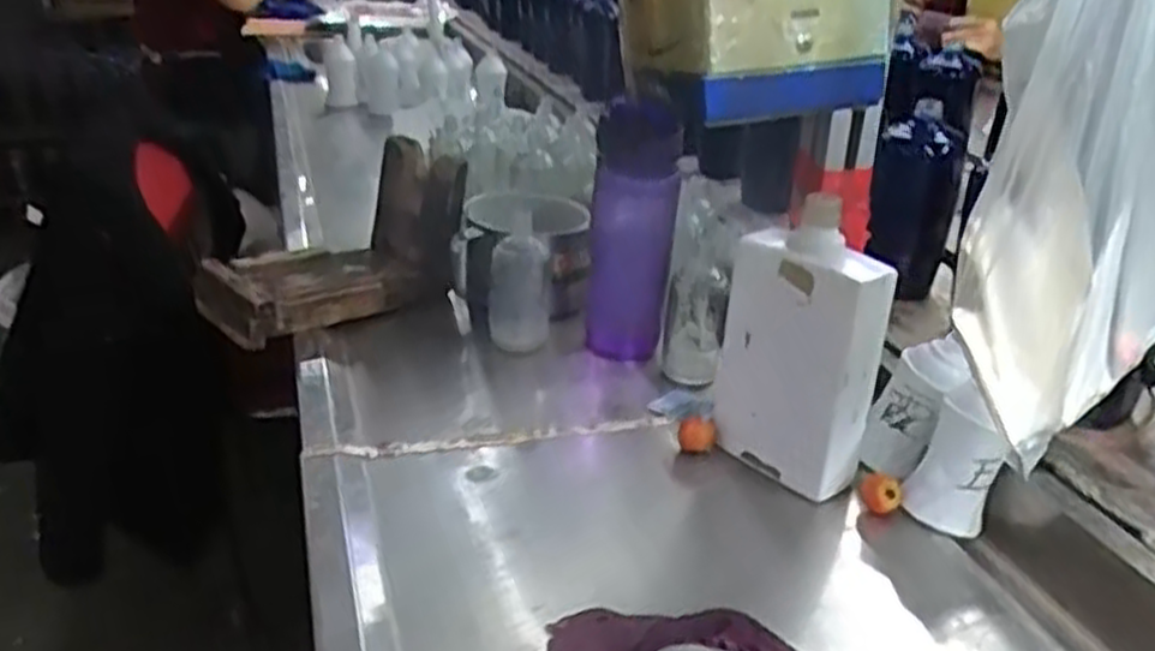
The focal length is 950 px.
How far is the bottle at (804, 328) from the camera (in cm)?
67.5
